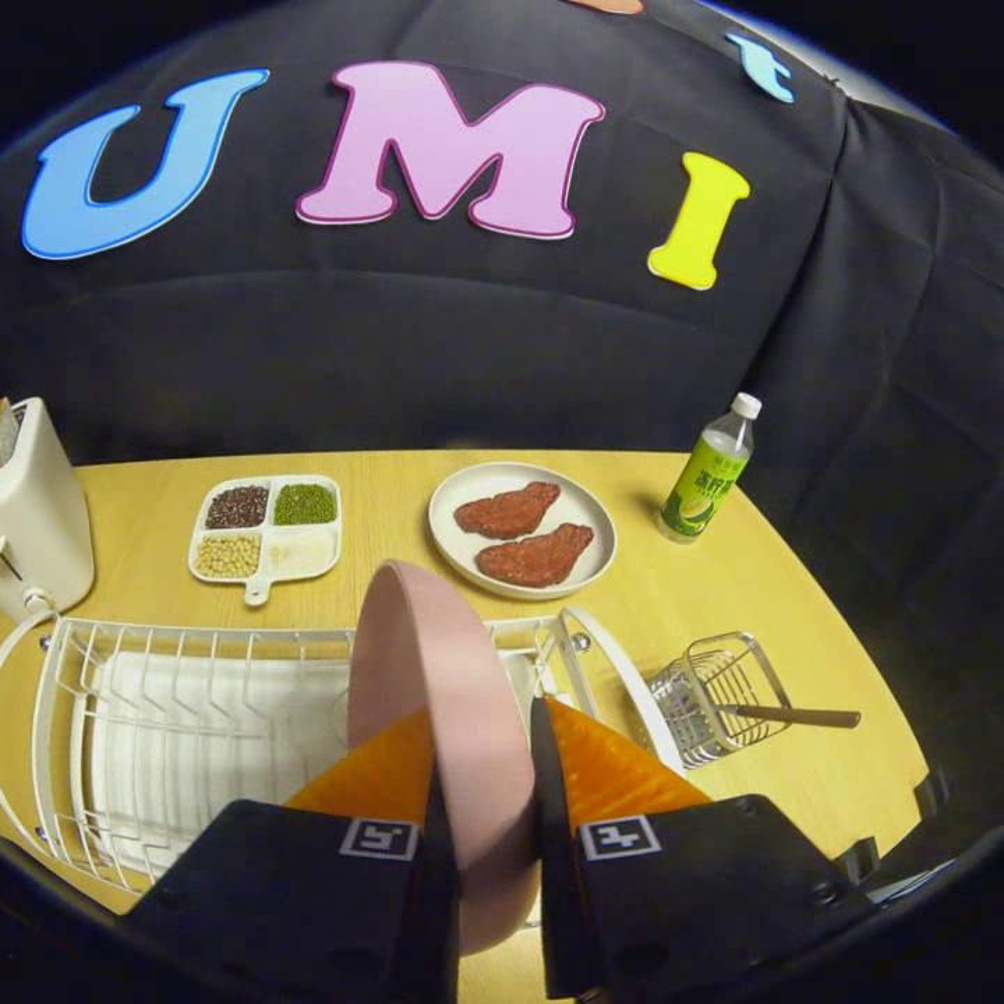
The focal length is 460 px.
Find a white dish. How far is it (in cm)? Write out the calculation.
Pixel: (522, 531)
Edges: (430, 530), (615, 530)
Apparent size = 615 − 430 = 185 px
Real size ≈ 20.1 cm
Distance = focal length × real size ÷ apparent size = 460 × 20.1 ÷ 185 = 50.0 cm
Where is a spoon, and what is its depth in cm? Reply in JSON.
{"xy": [791, 717], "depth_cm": 23.7}
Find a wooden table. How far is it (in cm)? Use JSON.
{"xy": [782, 612], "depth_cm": 45.9}
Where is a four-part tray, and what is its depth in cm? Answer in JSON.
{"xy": [268, 526], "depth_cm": 41.5}
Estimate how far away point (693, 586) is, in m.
0.476
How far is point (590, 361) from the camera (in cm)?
65.7
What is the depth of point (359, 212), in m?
0.378
